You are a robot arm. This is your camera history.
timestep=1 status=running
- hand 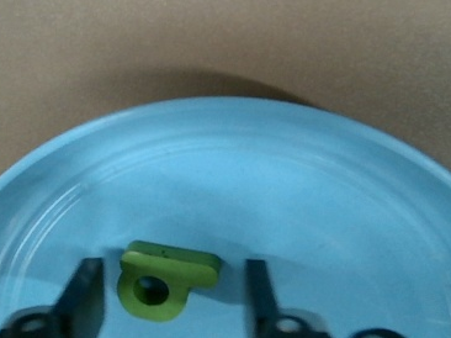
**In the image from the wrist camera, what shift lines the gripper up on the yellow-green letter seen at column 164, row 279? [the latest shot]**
Left 0.2 centimetres, up 1.1 centimetres

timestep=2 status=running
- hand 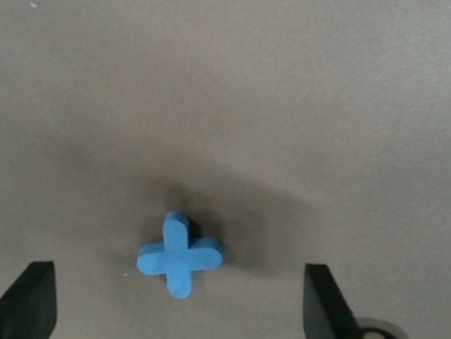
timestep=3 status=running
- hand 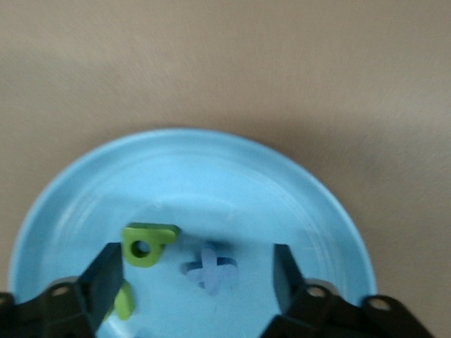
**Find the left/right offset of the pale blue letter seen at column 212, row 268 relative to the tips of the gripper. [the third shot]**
Right 0.8 centimetres

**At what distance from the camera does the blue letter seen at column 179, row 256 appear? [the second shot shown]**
16.2 centimetres

